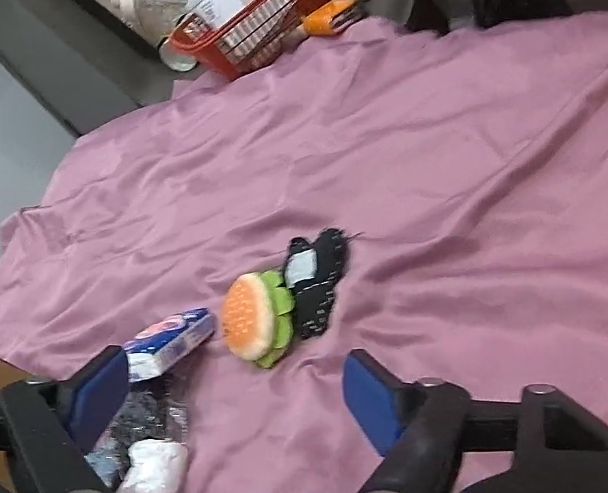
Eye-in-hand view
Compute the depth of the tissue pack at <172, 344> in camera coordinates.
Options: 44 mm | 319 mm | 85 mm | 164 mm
319 mm
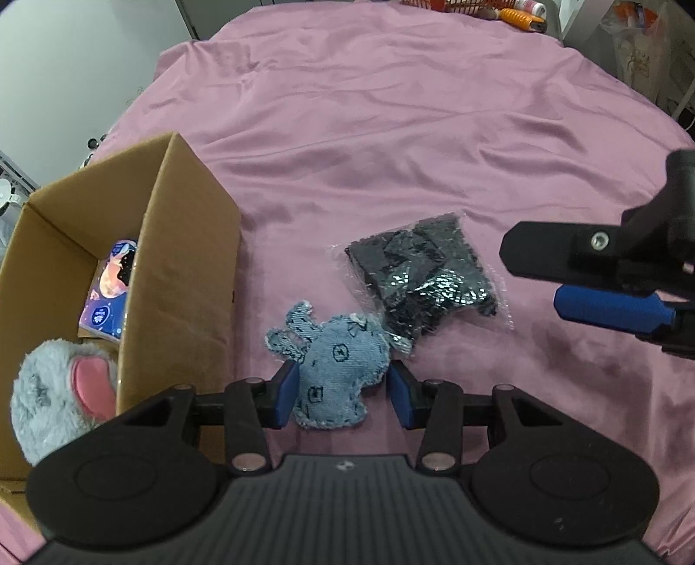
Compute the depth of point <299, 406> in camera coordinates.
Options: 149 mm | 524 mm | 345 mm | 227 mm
149 mm
